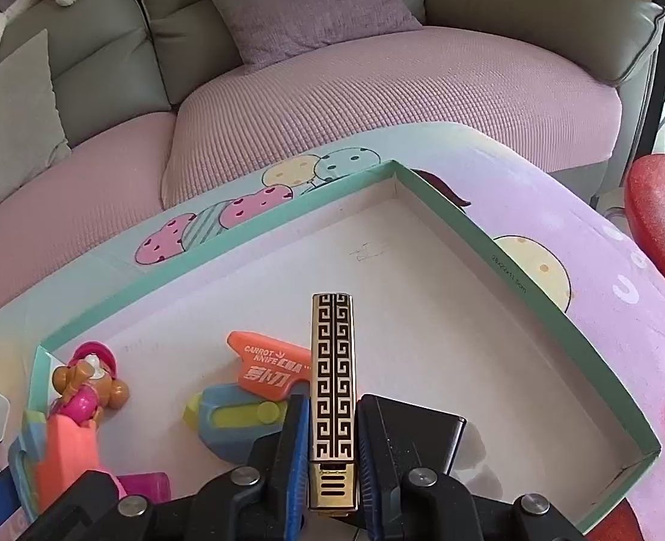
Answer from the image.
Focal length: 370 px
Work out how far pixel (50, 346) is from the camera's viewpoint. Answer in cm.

approx. 20 cm

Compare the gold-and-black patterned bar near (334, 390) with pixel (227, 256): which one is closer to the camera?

the gold-and-black patterned bar near (334, 390)

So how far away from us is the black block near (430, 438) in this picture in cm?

approx. 12 cm

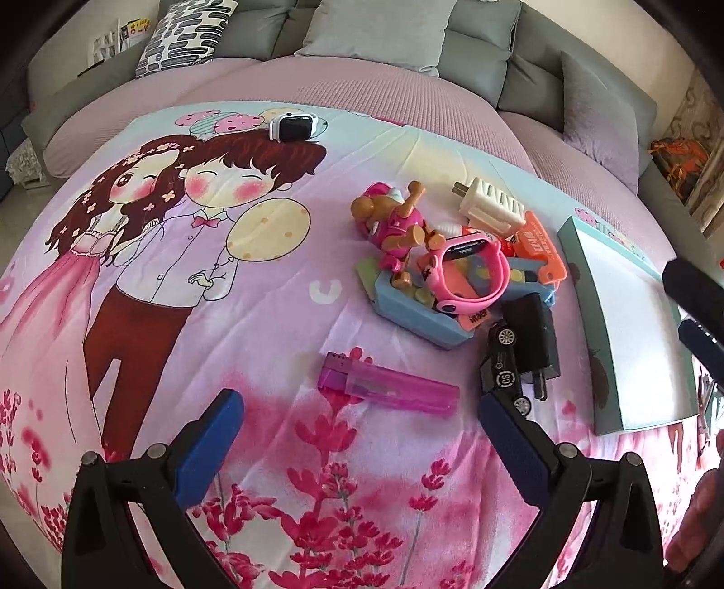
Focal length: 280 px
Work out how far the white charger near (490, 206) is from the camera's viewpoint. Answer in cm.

approx. 19 cm

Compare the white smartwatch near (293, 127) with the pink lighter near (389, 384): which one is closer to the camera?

the pink lighter

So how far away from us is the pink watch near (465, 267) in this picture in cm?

approx. 19 cm

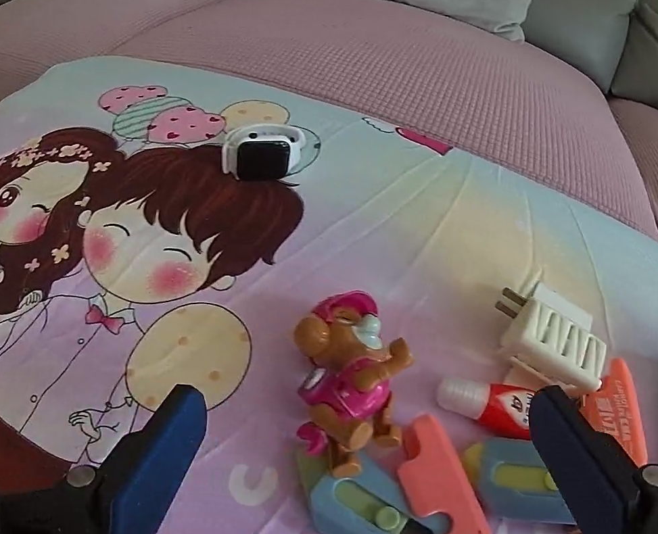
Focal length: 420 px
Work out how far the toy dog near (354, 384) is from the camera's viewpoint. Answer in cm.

approx. 16 cm

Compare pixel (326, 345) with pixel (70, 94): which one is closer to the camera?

pixel (326, 345)

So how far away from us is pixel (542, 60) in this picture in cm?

approx. 59 cm

